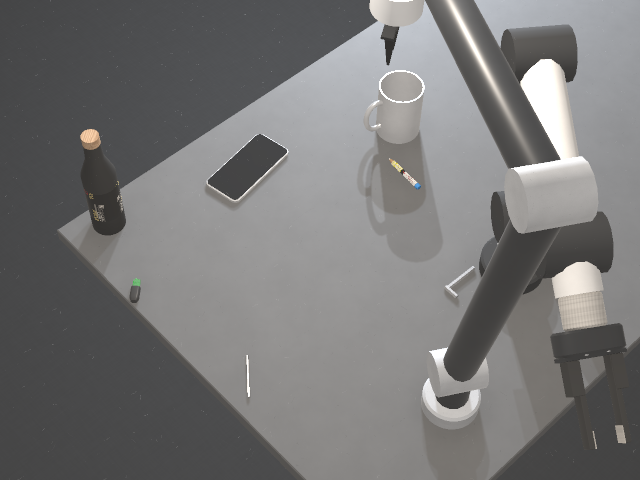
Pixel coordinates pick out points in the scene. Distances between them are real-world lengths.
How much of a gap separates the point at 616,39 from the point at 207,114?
4.823 ft

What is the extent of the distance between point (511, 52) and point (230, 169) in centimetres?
63.5

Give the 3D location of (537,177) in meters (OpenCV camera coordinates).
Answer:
(0.225, -0.065, 1.155)

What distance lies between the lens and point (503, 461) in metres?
1.742

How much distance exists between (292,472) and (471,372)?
331 mm

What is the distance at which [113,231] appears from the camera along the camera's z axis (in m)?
1.988

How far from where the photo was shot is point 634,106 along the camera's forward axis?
2199 mm

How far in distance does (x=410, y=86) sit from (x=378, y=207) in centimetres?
25.1

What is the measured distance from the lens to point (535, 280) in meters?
1.908

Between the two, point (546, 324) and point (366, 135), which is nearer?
point (546, 324)

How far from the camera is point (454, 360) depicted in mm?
1620

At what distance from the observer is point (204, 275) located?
1.945 meters

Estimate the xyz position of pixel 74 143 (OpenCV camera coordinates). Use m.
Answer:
(-0.735, -0.289, 3.349)

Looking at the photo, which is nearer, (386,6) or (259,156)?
(386,6)

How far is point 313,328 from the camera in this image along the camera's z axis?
6.178ft

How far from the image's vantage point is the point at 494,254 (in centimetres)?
133.2

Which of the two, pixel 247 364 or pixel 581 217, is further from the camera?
pixel 247 364
